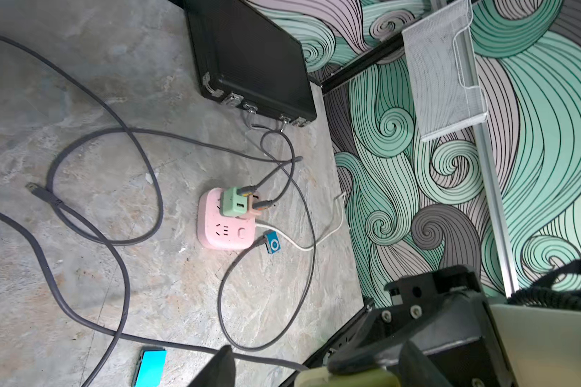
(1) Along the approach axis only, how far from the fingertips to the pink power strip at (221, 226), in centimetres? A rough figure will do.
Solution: 29 cm.
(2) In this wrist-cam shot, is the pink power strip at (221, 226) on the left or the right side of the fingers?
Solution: Left.
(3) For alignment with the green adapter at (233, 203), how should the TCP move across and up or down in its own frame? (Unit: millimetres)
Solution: 133 mm to the left, 69 mm down.
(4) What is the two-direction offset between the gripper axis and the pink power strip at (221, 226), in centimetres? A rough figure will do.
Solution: 16 cm to the left, 11 cm down.
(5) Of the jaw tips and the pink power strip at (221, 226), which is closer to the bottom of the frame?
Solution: The jaw tips.
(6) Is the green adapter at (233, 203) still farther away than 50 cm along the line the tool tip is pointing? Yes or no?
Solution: No.
